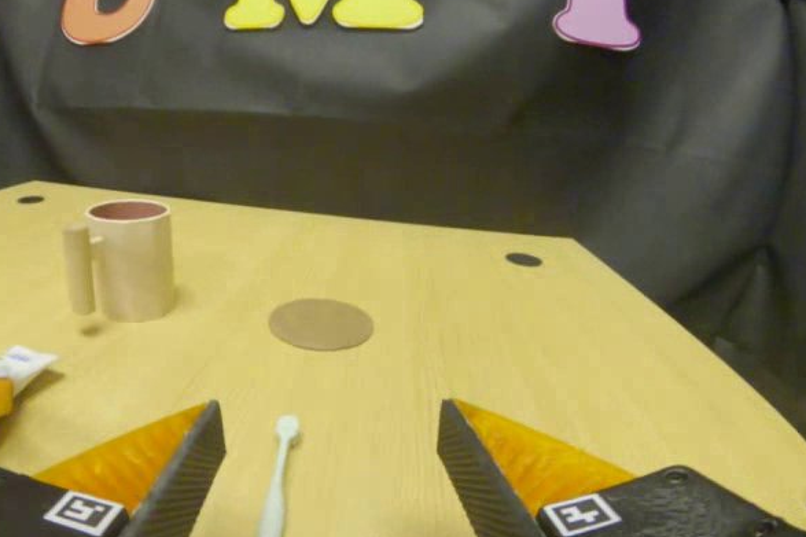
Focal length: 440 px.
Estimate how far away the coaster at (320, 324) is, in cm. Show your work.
True size ~ 9.0 cm
Edges: (269, 325), (374, 325)
Size in pixels = 374 - 269 = 105 px
Distance = focal length * true size / size in pixels = 440 * 9.0 / 105 = 37.7 cm
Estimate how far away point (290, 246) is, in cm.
57.2
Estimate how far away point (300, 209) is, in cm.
76.7
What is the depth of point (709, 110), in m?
0.53
